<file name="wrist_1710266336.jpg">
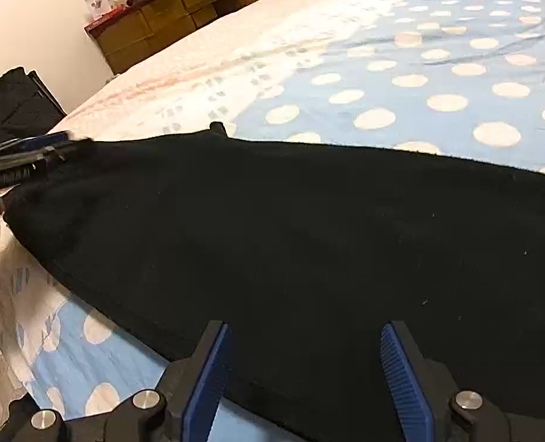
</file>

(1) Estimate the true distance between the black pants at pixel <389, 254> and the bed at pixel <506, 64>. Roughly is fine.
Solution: Approx. 250 millimeters.
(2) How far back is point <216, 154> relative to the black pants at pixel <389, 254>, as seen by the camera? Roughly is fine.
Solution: Approx. 112 millimeters.
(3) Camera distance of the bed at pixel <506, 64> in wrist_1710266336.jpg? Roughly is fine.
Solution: Approx. 260 millimeters.
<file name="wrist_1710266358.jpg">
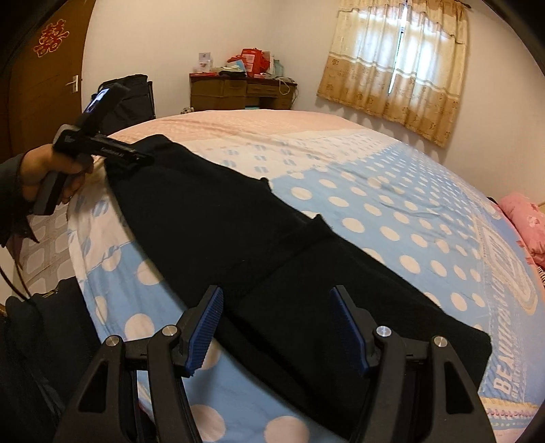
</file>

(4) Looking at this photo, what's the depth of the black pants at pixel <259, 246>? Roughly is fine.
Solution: Approx. 192 millimeters.
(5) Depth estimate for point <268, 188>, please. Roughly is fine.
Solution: Approx. 260 millimeters.
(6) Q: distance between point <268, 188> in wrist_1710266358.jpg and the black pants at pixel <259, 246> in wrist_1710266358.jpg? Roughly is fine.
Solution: Approx. 97 millimeters.
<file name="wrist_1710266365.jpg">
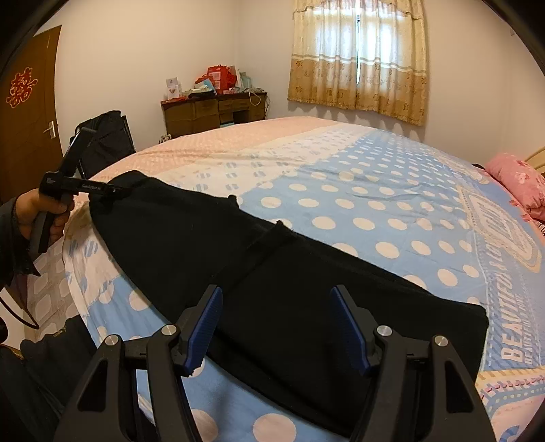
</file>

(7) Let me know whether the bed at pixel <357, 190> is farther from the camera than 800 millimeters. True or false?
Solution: False.
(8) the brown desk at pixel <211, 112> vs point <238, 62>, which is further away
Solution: Point <238, 62>.
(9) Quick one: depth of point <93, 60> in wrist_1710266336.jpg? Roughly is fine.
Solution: Approx. 1992 millimeters.
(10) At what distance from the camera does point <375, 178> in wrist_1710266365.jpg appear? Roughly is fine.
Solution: Approx. 407 millimeters.
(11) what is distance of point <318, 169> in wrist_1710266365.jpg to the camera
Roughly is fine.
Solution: Approx. 432 millimeters.
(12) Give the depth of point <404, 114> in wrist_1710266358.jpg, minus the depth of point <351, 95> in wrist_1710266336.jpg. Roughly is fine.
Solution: 1236 millimeters.
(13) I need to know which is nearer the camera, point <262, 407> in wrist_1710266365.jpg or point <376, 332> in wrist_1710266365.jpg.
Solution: Point <376, 332> in wrist_1710266365.jpg.
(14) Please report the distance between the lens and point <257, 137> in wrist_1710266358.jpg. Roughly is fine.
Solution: Approx. 474 millimeters.
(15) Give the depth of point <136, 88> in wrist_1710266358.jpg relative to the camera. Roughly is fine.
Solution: Approx. 1227 millimeters.
